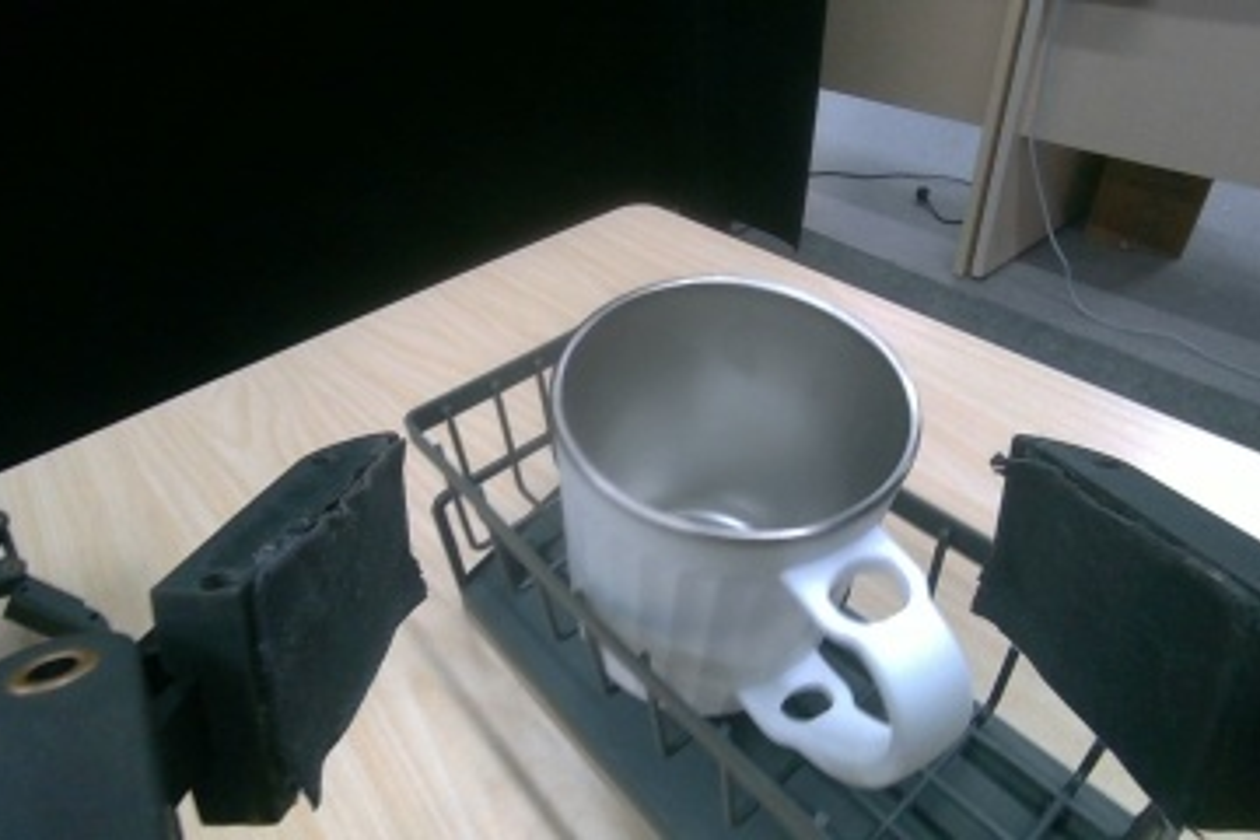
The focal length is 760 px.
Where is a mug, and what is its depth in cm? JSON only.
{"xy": [736, 400], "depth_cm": 23.2}
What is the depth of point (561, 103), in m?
1.22
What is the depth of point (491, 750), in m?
0.28
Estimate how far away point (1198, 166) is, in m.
1.30
